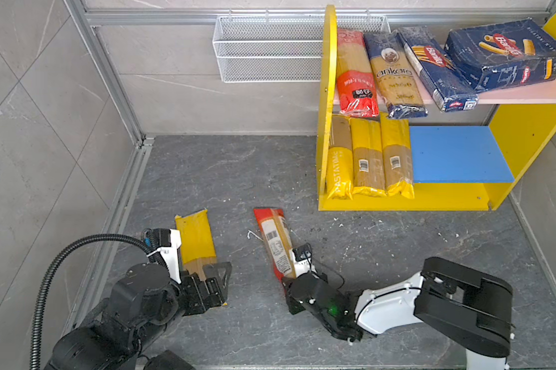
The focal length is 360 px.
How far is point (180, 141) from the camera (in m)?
1.215
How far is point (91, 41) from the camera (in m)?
0.956
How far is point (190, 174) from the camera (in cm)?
112.6
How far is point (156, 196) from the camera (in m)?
1.077
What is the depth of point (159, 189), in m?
1.093
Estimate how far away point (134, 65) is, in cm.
106.8
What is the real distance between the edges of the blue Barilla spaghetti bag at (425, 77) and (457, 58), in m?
0.092
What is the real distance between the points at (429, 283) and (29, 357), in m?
0.521
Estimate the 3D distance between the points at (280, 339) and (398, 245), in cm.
38.9
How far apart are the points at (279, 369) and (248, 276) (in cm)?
22.3
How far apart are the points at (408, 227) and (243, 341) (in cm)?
52.2
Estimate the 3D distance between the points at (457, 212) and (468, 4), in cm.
55.4
